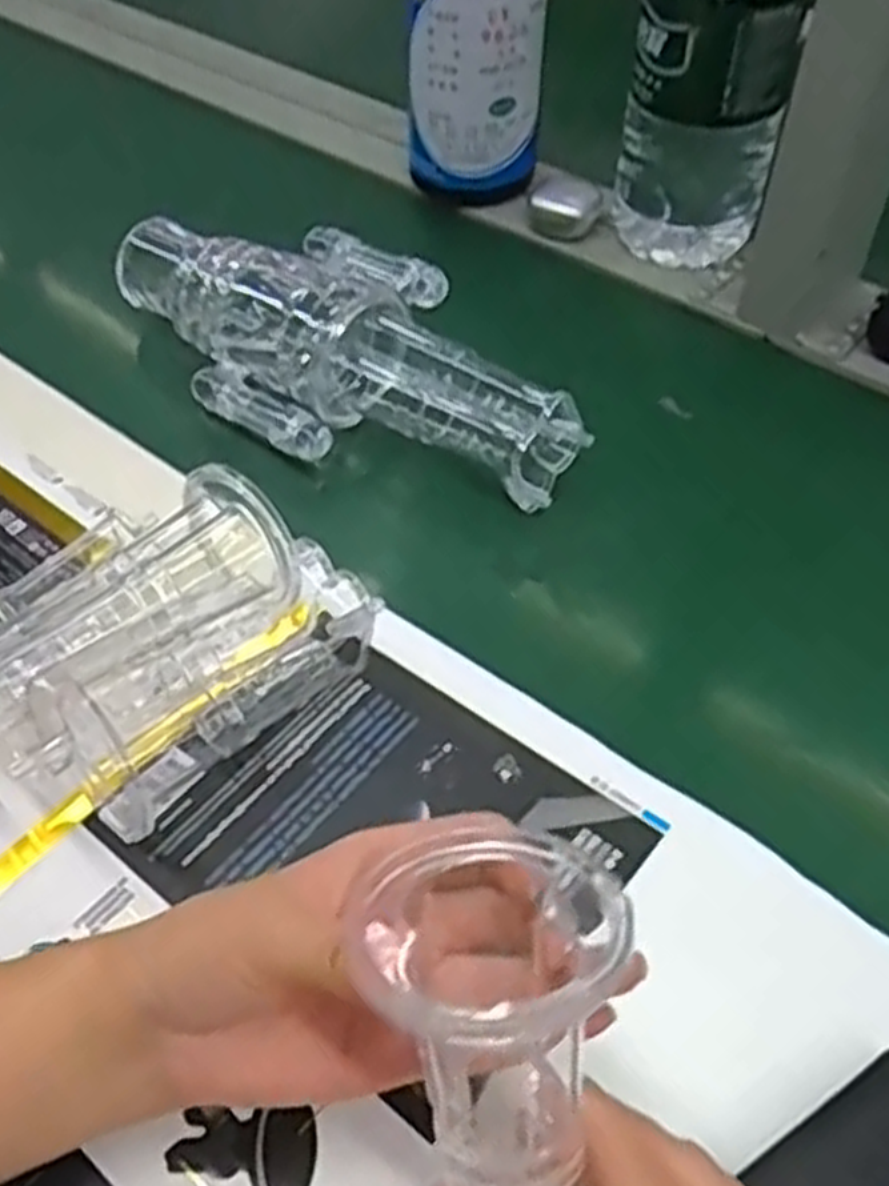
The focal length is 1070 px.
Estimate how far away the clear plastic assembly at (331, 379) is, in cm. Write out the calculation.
Edge pixels: (115, 254), (589, 446)
True span: about 27.9 cm
Apparent span = sqrt((589 - 115)^2 + (446 - 254)^2) = 511 px
Distance from the camera = focal length * true span / apparent span = 1070 * 27.9 / 511 = 58.4 cm
